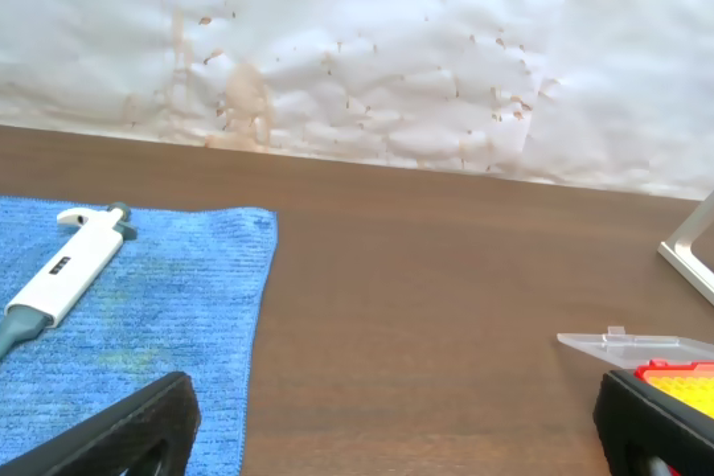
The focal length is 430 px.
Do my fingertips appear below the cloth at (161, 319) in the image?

yes

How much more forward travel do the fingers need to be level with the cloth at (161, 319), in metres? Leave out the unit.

0.168

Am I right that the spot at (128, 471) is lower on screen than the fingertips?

yes

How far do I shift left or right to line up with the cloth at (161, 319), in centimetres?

left 17.3

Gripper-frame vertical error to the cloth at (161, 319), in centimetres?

down 11.5

